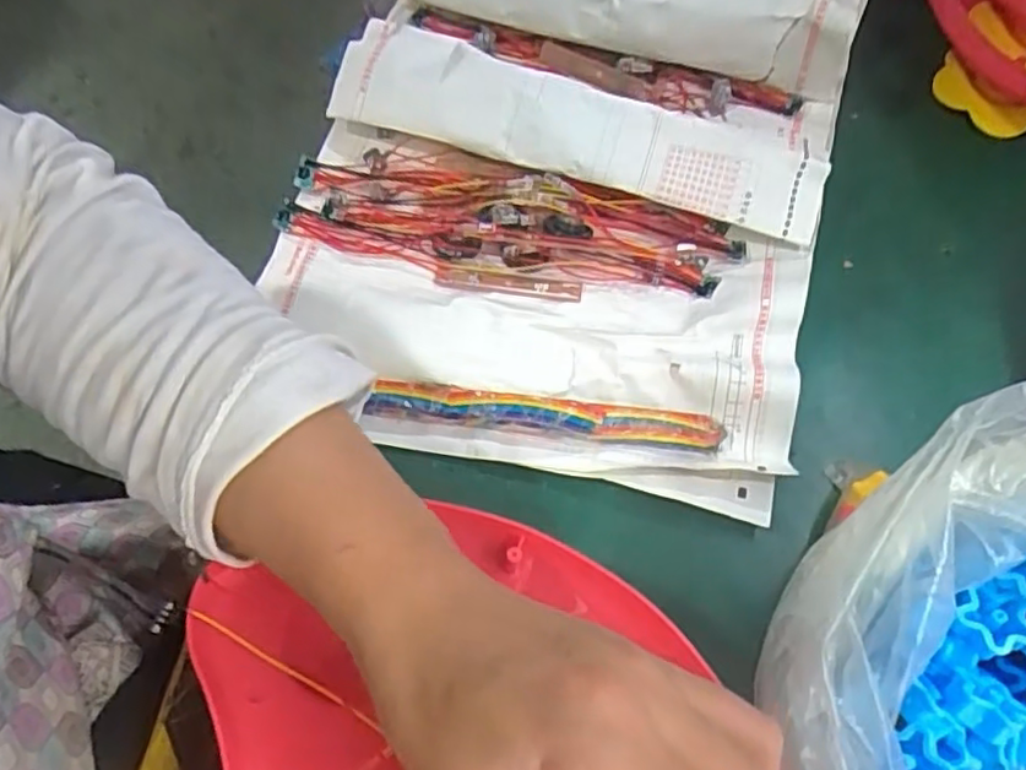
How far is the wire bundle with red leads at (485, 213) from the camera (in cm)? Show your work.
Endpoints: (294, 180), (717, 283)
Actual size ≈ 24.7 cm
Size in the image = sqrt((717 - 294)^2 + (283 - 180)^2) = 435 px
Focal length ≈ 760 px
Depth = focal length * actual size / size in the image = 760 * 24.7 / 435 = 43.2 cm
